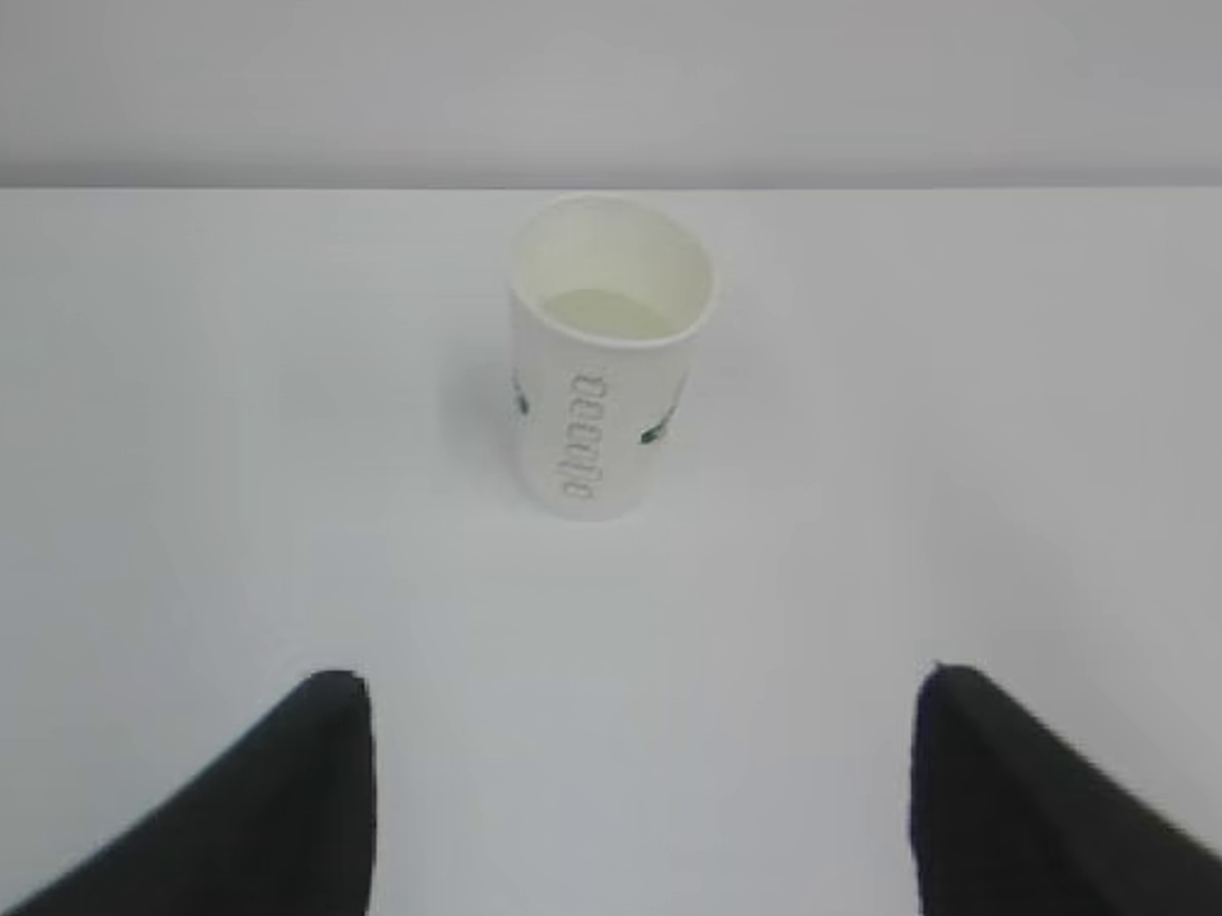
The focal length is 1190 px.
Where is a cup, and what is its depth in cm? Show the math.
Location: (613, 295)
Endpoints: (536, 494), (639, 205)
Size in pixels = sqrt((639 - 536)^2 + (494 - 205)^2) = 307 px
Physical size: about 12.6 cm
Distance = focal length * physical size / size in pixels = 1190 * 12.6 / 307 = 48.8 cm
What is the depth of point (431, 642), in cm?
45.5
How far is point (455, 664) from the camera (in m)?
0.449
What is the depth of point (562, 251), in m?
0.470
